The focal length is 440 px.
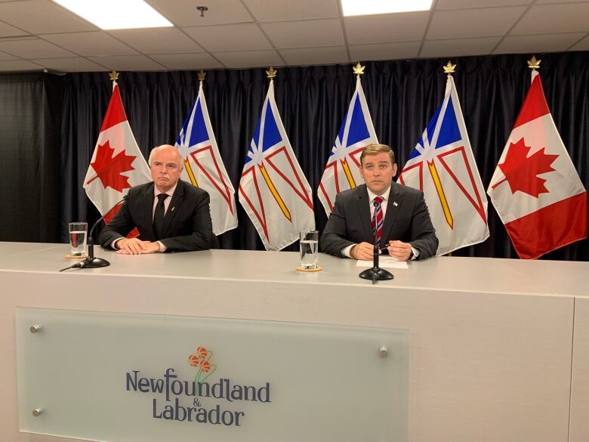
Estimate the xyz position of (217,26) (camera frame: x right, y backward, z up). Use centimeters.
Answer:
(-60, -346, 152)

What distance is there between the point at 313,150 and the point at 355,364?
342 centimetres

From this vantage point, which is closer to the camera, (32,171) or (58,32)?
(58,32)

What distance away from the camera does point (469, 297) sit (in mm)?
1309

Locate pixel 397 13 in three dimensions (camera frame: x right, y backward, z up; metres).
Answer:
(0.74, -3.20, 1.50)

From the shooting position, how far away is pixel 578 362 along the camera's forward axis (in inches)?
49.6

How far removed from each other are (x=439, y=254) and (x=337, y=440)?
2.97m

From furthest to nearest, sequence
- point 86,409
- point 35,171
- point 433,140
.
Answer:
point 35,171
point 433,140
point 86,409

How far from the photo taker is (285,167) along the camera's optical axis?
443cm

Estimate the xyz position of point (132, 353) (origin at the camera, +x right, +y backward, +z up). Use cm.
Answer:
(-56, -152, -45)

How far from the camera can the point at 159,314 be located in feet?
4.94

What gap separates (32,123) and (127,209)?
123 inches

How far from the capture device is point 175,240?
90.3 inches

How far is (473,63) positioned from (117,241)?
363cm

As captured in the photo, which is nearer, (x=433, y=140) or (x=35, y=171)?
(x=433, y=140)

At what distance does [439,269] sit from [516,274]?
0.87 feet

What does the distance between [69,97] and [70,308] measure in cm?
419

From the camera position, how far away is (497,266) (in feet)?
5.91

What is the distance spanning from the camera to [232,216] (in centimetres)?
451

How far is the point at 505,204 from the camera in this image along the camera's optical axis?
4039 mm

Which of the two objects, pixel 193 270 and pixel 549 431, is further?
pixel 193 270

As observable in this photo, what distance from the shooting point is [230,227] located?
4504 mm

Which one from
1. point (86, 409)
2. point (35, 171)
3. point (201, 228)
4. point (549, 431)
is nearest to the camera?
point (549, 431)
